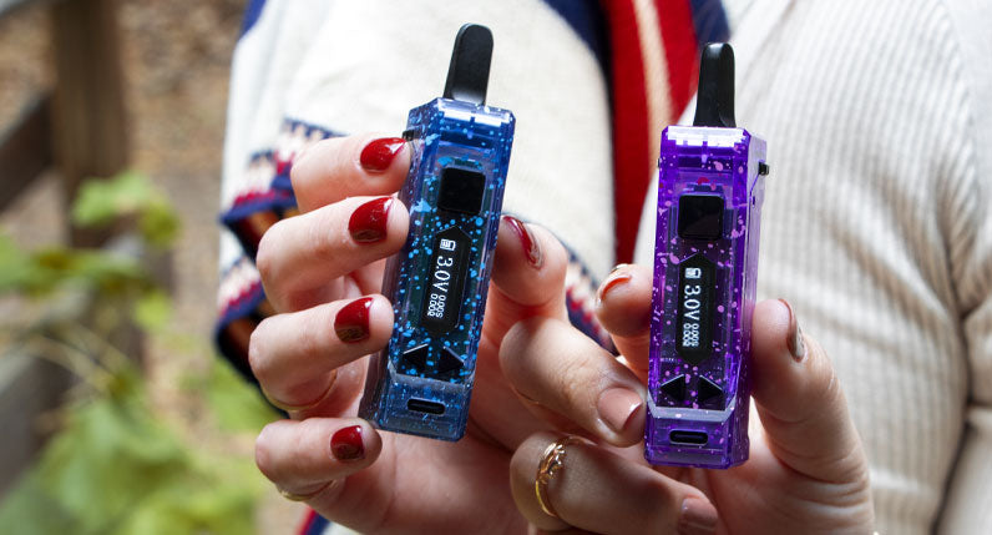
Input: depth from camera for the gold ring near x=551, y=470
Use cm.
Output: Its depth is about 37.0 cm.
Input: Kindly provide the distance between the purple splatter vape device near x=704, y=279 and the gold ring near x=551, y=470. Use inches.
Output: Straight line: 2.6 in.
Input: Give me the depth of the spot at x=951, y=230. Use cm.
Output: 43.4 cm or so.
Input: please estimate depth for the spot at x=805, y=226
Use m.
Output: Depth: 0.448 m.
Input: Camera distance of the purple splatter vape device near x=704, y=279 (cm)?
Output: About 33.2 cm from the camera.
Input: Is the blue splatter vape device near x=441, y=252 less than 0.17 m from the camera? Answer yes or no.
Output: No.
